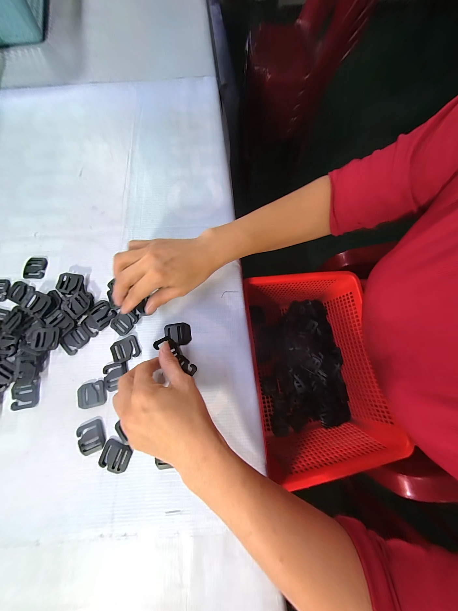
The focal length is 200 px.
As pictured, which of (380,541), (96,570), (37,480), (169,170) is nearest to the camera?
(380,541)

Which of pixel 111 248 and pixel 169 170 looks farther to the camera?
pixel 169 170

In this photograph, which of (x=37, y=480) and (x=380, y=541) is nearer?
(x=380, y=541)

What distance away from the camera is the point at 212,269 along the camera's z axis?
251mm

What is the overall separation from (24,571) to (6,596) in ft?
0.084

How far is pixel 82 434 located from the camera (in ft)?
0.814

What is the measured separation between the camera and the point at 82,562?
0.713ft

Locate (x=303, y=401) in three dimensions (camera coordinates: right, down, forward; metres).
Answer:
(0.141, 0.183, 0.375)

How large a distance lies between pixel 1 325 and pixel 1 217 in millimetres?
197

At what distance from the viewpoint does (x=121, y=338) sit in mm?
275

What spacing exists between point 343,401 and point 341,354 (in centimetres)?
8.6

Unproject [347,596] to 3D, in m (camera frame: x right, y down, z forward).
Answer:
(0.086, 0.212, 0.144)

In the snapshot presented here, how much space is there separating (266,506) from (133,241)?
0.990ft

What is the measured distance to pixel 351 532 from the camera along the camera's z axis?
18.4cm

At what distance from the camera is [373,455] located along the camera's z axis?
0.289 meters

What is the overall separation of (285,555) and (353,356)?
0.301 meters

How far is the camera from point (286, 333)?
1.362 ft

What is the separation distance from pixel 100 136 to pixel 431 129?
1.617 feet

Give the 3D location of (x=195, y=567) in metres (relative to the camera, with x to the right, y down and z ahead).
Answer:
(-0.037, 0.291, 0.218)

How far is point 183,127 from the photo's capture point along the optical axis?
37.3cm

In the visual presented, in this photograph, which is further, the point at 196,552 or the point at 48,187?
the point at 48,187

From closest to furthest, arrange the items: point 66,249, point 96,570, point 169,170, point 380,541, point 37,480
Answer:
point 380,541 → point 96,570 → point 37,480 → point 66,249 → point 169,170

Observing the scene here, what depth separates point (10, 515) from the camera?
0.234 metres
